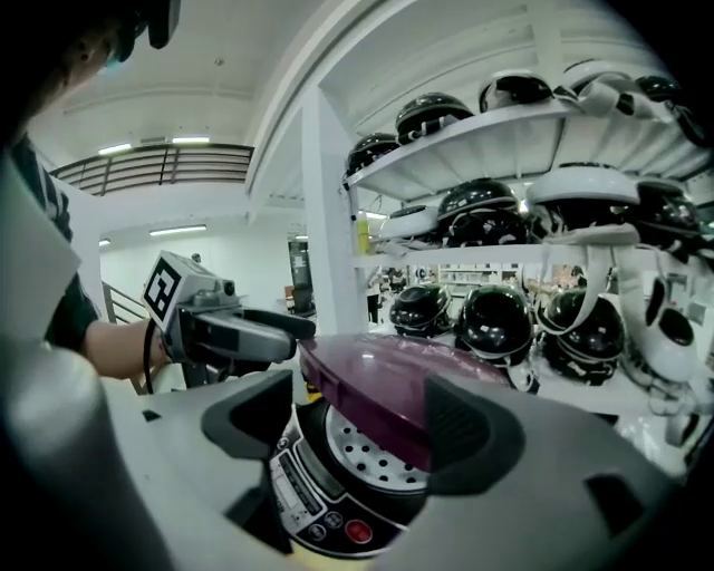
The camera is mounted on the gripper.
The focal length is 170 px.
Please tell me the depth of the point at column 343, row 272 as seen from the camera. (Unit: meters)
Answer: approximately 0.88 meters
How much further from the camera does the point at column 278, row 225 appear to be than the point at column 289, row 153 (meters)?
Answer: approximately 2.59 meters
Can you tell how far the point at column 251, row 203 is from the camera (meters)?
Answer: approximately 2.50 meters
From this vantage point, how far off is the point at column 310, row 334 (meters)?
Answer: approximately 0.20 meters
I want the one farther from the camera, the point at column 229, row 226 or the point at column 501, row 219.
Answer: the point at column 229, row 226
